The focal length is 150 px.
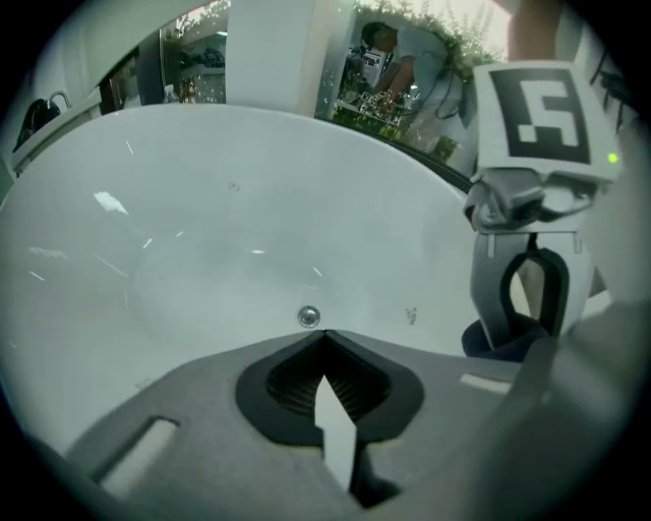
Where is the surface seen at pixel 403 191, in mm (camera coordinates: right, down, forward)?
(171, -145, 304)

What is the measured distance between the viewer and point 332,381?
98mm

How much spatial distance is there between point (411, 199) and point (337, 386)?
1.163 feet

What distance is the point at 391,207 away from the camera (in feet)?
1.083

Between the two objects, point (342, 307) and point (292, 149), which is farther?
point (342, 307)

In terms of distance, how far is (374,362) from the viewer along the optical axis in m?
0.063

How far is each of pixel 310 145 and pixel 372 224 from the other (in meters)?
0.241

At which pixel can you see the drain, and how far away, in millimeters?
(308, 317), 466 millimeters

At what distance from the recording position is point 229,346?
0.392m

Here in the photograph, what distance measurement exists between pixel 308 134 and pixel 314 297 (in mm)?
453

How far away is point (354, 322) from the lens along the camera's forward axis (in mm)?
449

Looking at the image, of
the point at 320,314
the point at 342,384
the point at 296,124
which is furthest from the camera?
the point at 320,314

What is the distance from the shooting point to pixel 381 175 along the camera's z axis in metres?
0.308

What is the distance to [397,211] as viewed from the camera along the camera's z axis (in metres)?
0.327

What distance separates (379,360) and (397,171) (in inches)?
13.95

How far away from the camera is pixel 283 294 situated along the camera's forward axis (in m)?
0.486

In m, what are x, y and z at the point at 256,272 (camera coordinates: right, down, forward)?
(-0.236, 0.052, 0.494)

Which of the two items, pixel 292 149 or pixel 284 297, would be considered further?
pixel 284 297
